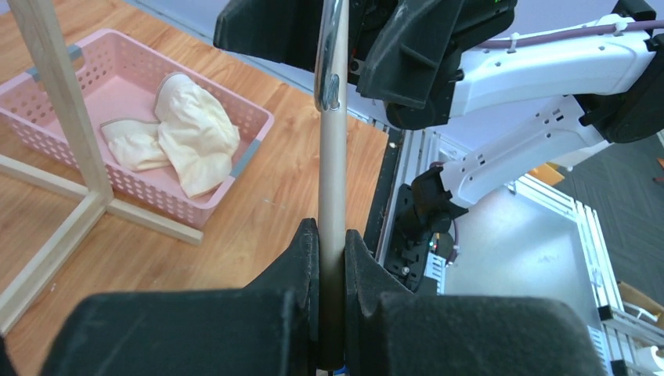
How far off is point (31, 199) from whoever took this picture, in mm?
approx. 427 mm
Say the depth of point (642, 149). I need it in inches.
approx. 130 in
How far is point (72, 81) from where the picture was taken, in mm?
approx. 285 mm
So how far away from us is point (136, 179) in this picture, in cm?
approx. 42 cm
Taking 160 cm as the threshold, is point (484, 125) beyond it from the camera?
no
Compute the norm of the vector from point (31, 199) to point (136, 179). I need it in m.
approx. 0.14 m
